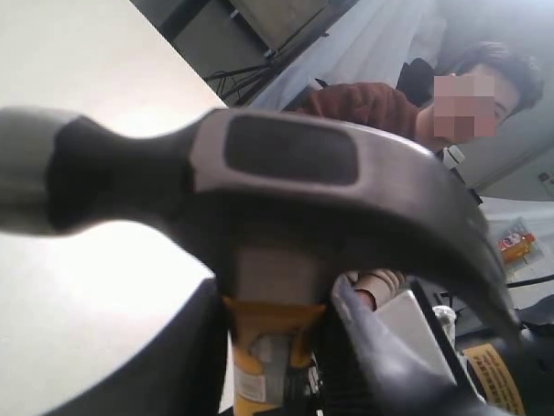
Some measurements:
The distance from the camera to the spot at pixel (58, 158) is 0.065 m.
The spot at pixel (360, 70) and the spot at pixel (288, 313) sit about 2.177 m from each other.
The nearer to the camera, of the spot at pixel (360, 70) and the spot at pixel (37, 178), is the spot at pixel (37, 178).
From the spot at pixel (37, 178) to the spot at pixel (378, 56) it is 2.193 m.
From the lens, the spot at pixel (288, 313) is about 0.092 m away.
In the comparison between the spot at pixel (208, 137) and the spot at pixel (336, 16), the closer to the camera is the spot at pixel (208, 137).
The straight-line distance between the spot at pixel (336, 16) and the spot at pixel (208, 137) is 2.187 m.
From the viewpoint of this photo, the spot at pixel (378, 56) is 2.079 m away.
